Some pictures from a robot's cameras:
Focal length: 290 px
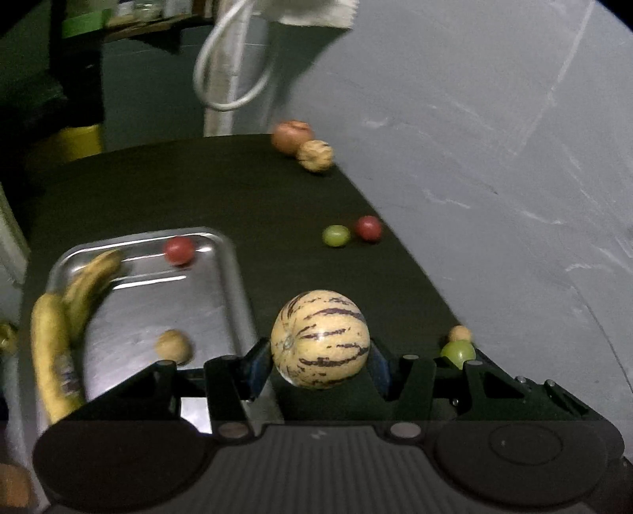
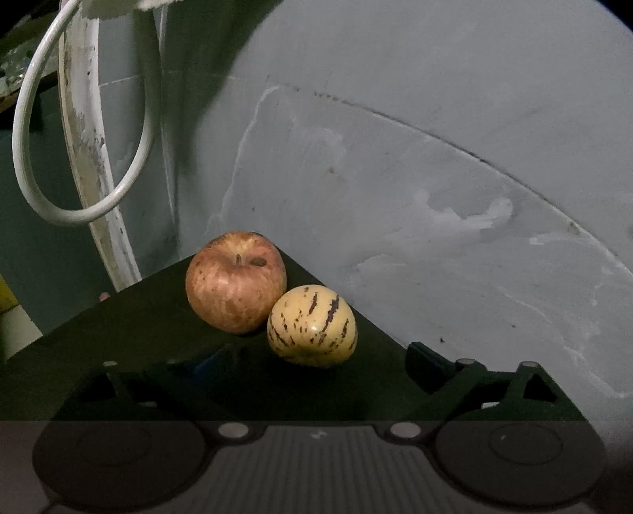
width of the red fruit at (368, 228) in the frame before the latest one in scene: 3.5 cm
